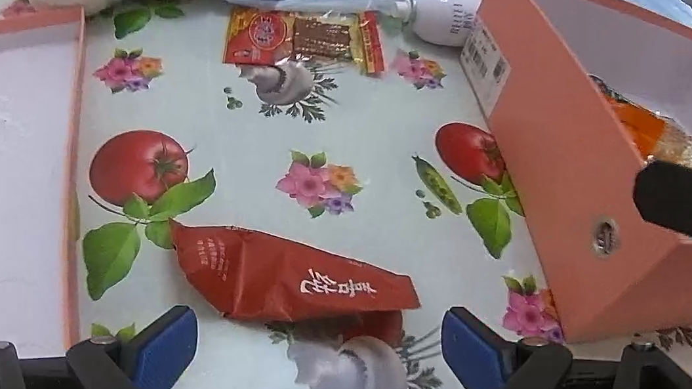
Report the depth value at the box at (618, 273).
about 242 millimetres
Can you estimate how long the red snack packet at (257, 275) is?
about 133 millimetres
